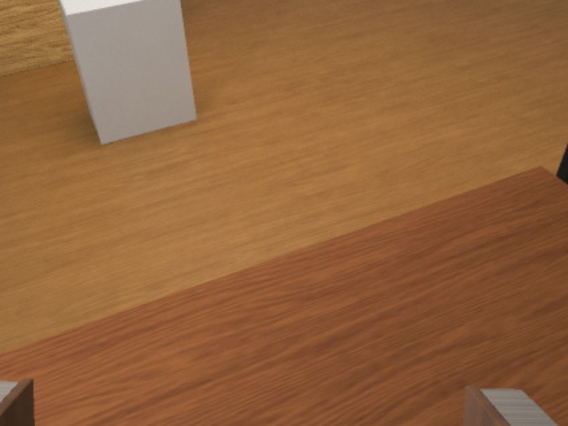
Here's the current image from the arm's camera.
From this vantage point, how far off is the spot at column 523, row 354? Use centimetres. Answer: Approximately 44 cm.
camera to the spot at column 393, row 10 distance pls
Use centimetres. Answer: Approximately 243 cm.
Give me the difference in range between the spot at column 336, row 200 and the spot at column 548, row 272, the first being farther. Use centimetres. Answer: Approximately 100 cm.
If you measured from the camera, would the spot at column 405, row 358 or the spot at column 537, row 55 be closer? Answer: The spot at column 405, row 358.
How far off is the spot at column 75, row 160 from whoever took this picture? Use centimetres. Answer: Approximately 166 cm.
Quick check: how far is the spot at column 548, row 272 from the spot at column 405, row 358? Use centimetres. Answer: Approximately 16 cm.
